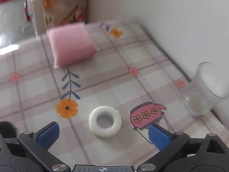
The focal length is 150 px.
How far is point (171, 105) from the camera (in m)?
0.253
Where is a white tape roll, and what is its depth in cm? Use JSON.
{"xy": [104, 124], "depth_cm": 22.3}
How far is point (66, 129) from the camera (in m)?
0.212
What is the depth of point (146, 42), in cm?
34.2
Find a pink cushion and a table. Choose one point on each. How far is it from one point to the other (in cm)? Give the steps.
Pink cushion: pixel (72, 48), depth ~ 26.3 cm
Table: pixel (119, 81), depth ~ 27.2 cm
Gap in the image plane ~ 10.4 cm
Depth gap = 27.2 - 26.3 = 0.9 cm
Straight-line distance = sqrt(gap in the image plane**2 + depth gap**2) = sqrt(10.4**2 + 0.9**2) = 10.4 cm
